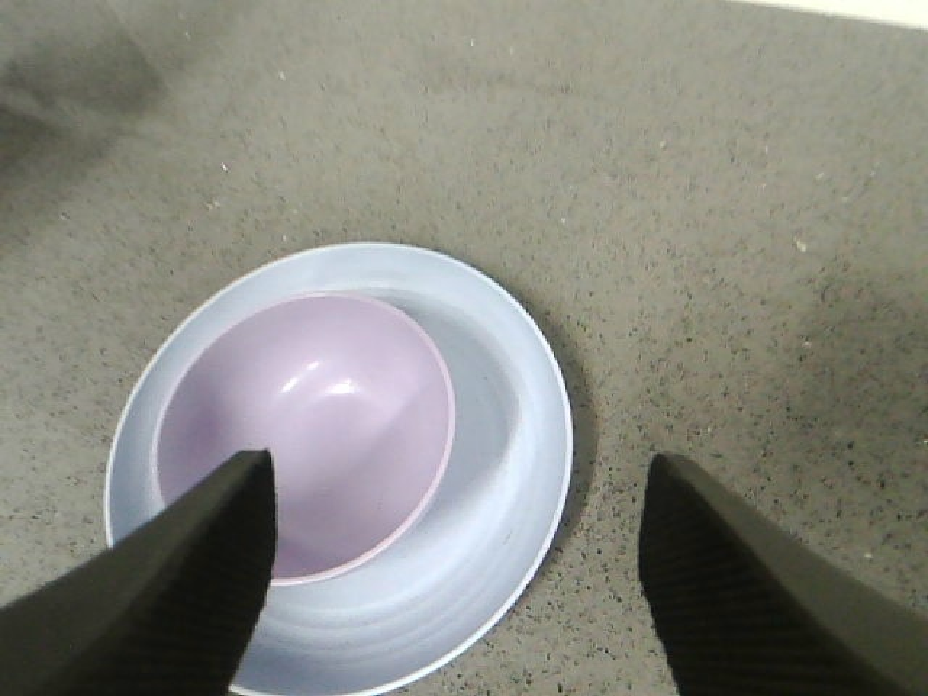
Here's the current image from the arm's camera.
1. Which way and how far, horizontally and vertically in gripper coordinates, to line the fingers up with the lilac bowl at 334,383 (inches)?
left 2.6 in, down 3.6 in
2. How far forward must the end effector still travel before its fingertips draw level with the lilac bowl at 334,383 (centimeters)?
approx. 23.5 cm
